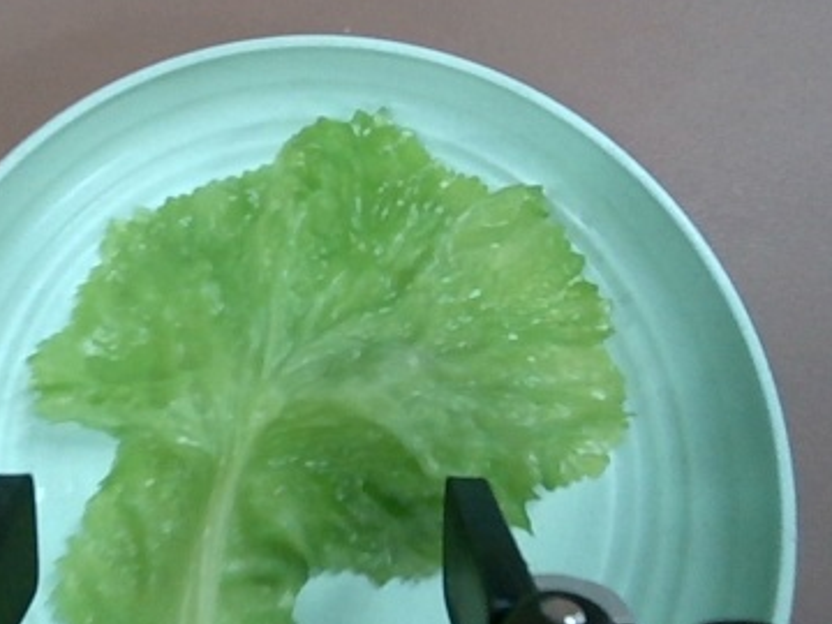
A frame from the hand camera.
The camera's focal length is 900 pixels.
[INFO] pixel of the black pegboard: not in the image
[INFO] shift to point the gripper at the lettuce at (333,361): right 0.7 inches; up 1.0 inches
